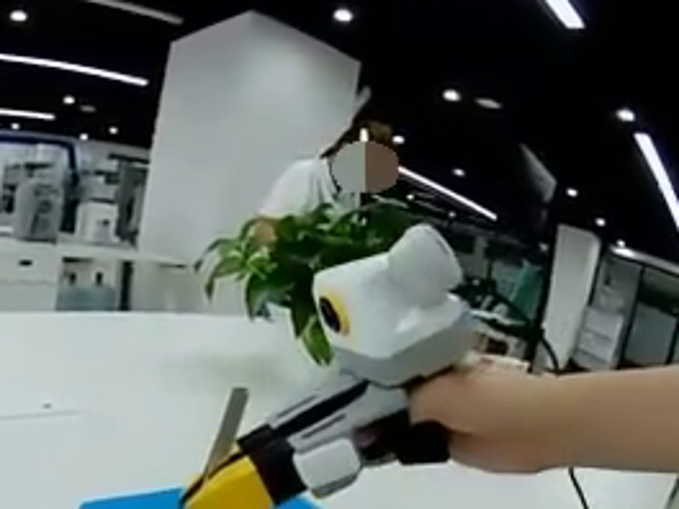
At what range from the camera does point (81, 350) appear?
0.819 meters

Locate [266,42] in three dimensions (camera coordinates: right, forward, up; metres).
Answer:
(-0.362, 3.215, 1.345)

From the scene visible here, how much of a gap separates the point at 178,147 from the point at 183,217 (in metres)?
0.510

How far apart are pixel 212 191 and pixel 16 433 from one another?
2.753 metres

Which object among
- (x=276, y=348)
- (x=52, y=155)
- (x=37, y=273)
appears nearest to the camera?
(x=276, y=348)

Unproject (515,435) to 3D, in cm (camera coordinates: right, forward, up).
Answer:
(9.8, 27.3, -8.9)

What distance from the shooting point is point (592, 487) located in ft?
2.461

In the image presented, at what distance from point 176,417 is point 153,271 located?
3002 millimetres

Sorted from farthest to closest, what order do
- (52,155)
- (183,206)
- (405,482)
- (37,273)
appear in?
(52,155) → (183,206) → (37,273) → (405,482)

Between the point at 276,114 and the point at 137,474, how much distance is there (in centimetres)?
304.9

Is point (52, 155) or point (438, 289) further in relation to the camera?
point (52, 155)

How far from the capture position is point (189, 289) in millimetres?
3122

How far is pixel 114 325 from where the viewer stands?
3.450ft

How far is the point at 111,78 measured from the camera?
15.746 feet

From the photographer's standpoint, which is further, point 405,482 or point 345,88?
point 345,88

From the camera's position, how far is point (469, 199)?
17.037ft

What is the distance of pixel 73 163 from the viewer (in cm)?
500.6

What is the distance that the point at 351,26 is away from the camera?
11.704 ft

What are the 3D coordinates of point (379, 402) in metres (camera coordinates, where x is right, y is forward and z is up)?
(0.021, 0.273, -0.075)

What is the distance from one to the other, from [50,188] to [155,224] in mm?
756

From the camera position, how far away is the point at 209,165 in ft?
10.513

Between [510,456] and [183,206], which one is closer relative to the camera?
[510,456]

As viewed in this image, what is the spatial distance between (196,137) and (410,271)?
129.35 inches
